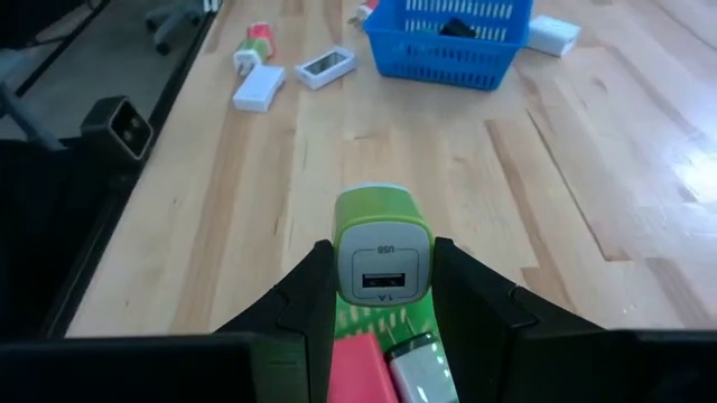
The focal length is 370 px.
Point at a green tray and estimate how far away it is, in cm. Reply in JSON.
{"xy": [397, 322], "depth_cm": 19.8}
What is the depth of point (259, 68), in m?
0.40
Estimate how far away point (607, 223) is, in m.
0.26
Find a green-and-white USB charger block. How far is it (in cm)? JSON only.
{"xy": [384, 240], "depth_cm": 10.1}
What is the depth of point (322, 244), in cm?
10.3
